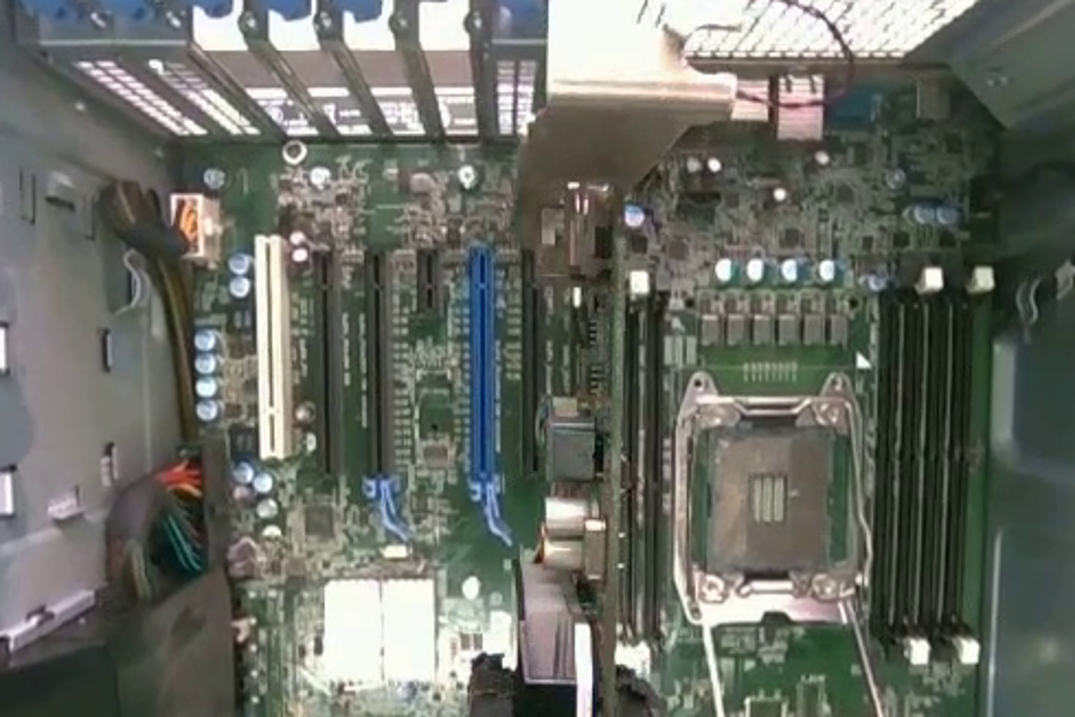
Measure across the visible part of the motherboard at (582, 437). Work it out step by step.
Physical size ≈ 30.7 cm
Endpoints: (224, 432), (981, 444)
Apparent size = √((981 − 224)² + (444 − 432)²) = 757 px
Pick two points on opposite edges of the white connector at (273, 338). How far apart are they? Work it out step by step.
Physical size ≈ 8.5 cm
Endpoints: (273, 237), (273, 459)
Apparent size = 459 − 237 = 222 px
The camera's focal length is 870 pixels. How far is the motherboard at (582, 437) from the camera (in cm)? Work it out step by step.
Distance from the camera = focal length × physical size / apparent size = 870 × 30.7 / 757 = 35.3 cm
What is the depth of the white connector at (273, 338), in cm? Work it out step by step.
Distance from the camera = focal length × physical size / apparent size = 870 × 8.5 / 222 = 33.3 cm
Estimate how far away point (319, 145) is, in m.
0.341
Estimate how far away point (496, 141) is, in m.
0.340
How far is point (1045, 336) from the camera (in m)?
0.318
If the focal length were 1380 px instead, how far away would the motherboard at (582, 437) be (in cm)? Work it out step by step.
Distance from the camera = focal length × physical size / apparent size = 1380 × 30.7 / 757 = 56.0 cm
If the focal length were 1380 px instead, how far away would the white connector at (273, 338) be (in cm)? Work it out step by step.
Distance from the camera = focal length × physical size / apparent size = 1380 × 8.5 / 222 = 52.8 cm
